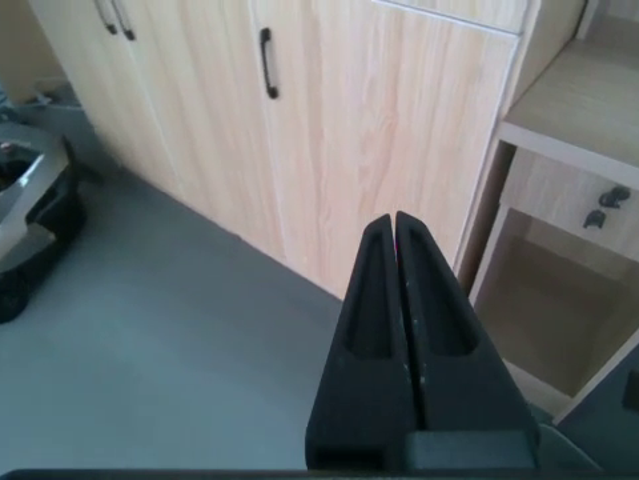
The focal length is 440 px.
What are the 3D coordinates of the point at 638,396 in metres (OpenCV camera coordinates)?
(0.799, 0.392, 1.023)

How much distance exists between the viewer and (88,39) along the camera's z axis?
3.472ft

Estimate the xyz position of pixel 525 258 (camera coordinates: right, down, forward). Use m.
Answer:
(0.562, 0.051, 1.146)

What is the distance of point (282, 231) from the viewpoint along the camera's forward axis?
1087mm

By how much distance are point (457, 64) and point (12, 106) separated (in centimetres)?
164.9

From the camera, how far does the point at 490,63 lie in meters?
0.55

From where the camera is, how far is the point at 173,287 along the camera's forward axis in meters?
1.24

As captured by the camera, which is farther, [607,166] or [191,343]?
[191,343]

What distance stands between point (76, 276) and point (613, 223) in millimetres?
1309

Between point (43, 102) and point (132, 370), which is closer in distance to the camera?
point (132, 370)

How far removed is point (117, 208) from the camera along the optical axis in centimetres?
145.1

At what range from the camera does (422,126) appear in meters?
0.67

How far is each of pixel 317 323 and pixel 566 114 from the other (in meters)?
0.76

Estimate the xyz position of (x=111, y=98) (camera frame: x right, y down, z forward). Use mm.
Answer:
(-532, -364, 1174)

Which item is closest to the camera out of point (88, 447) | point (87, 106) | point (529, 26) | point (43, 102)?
point (529, 26)

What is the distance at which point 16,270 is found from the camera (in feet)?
3.80

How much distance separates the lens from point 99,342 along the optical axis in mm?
1146

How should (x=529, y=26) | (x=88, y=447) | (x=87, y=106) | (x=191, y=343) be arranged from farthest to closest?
1. (x=87, y=106)
2. (x=191, y=343)
3. (x=88, y=447)
4. (x=529, y=26)

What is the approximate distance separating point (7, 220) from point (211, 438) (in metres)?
0.70

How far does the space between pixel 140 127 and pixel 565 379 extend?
1208 mm

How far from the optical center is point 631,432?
3.192 ft

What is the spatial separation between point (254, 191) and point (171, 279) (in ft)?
1.32
